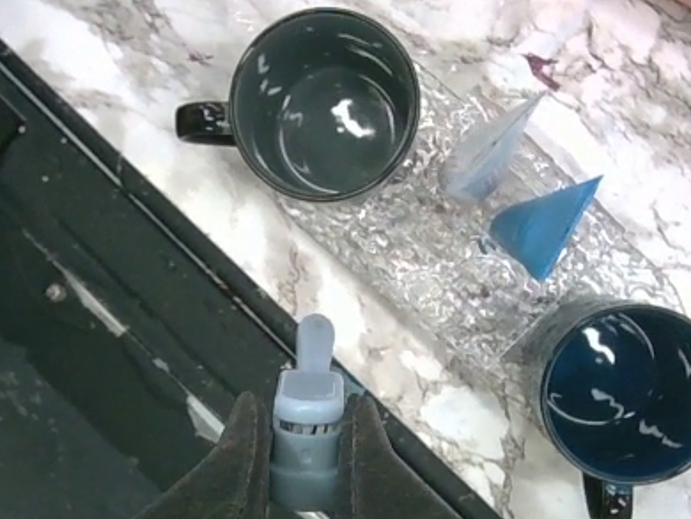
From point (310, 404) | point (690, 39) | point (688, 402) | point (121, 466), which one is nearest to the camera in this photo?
point (310, 404)

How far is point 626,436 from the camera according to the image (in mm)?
380

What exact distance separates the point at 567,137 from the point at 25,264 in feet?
1.129

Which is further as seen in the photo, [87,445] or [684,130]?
[87,445]

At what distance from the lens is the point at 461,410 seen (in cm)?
42.5

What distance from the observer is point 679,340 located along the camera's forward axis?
13.71 inches

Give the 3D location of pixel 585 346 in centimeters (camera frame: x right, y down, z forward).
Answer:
(14.2, 5.1, 40.7)

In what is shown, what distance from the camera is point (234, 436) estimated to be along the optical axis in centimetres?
11.4

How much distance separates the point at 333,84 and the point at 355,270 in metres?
0.110

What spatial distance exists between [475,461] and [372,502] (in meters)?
0.361

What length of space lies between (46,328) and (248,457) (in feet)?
1.254

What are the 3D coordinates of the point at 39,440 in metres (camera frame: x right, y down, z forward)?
(-0.201, 0.118, 0.445)

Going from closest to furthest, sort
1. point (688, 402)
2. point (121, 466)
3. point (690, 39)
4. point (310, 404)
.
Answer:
point (310, 404) → point (688, 402) → point (690, 39) → point (121, 466)

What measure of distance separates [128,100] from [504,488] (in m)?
0.335

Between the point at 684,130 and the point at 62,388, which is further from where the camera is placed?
the point at 62,388

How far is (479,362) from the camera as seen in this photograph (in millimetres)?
421

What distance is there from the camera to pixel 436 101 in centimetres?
42.1

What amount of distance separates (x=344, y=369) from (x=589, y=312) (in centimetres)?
15.7

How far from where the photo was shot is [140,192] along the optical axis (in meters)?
0.440

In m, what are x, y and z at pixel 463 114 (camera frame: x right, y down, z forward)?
(0.070, -0.085, 0.420)

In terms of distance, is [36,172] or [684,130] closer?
[684,130]

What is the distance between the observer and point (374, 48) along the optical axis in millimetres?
355

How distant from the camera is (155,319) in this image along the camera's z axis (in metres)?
0.439
